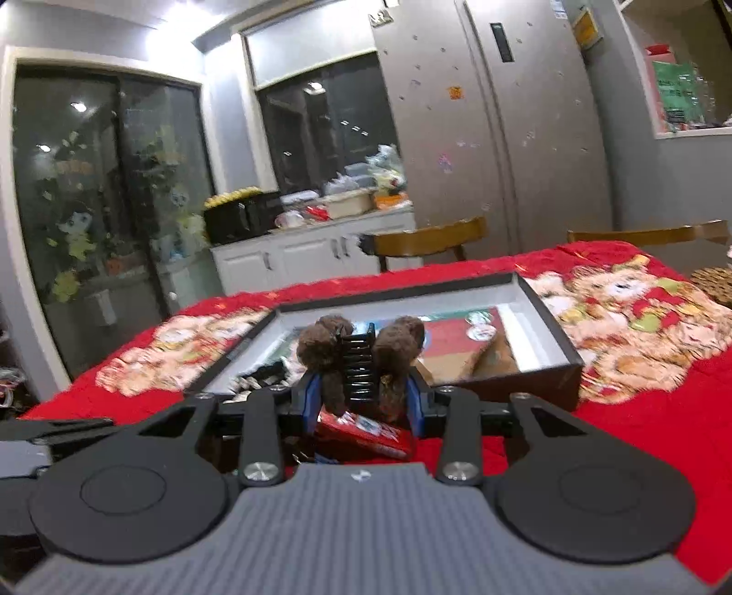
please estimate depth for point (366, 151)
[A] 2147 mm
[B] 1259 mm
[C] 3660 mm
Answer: A
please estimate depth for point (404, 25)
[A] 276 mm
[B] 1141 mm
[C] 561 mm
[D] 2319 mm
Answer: B
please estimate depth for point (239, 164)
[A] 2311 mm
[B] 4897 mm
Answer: A
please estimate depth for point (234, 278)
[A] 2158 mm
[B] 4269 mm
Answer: A
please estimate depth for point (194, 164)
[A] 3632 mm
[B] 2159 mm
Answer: B
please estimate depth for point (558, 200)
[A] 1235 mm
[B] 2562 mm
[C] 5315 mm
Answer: A
